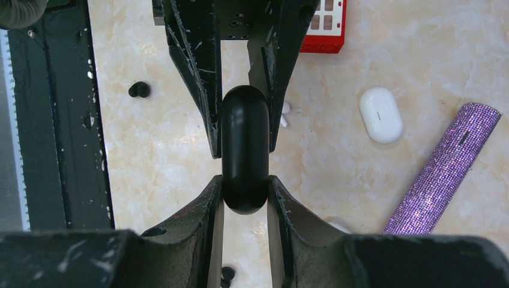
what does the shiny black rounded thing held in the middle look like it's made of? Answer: glossy plastic, by the look of it
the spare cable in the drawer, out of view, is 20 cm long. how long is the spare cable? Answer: 20 cm
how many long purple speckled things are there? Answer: just one
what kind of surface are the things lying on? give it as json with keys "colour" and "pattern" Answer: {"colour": "beige", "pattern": "marbled"}
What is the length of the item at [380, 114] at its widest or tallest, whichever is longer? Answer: 6.7 cm end to end.
